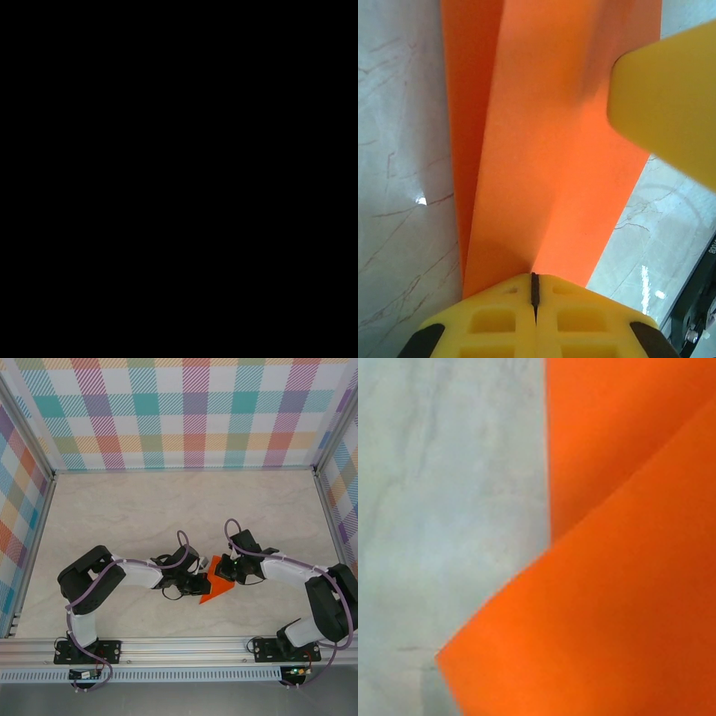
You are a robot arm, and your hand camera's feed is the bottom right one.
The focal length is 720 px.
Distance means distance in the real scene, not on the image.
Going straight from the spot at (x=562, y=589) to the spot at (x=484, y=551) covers 44 millimeters.
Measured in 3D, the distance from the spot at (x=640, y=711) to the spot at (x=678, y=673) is 7 millimeters.
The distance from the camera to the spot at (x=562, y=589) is 84 millimeters.
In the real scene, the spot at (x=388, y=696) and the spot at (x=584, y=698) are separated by 85 millimeters, point to point.
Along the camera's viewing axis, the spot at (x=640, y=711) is 82 millimeters out.
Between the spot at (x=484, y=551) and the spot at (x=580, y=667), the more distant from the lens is the spot at (x=484, y=551).
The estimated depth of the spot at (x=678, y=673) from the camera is 78 millimeters.
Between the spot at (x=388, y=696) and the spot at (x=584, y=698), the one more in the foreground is the spot at (x=584, y=698).
